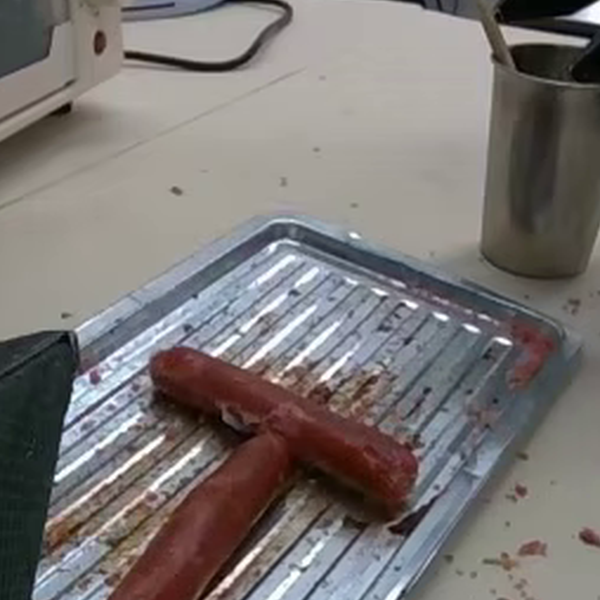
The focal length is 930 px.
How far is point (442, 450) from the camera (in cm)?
28.0
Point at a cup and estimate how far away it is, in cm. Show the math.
Pixel: (558, 131)
Opposite edges: (552, 276), (570, 48)
Size in the image = sqrt((570 - 552)^2 + (276 - 48)^2) = 229 px
Actual size ≈ 9.3 cm
Depth = focal length * actual size / size in the image = 930 * 9.3 / 229 = 37.8 cm
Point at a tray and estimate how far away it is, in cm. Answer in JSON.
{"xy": [424, 355], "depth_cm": 32.4}
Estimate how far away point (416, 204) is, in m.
0.440
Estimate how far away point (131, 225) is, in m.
0.403
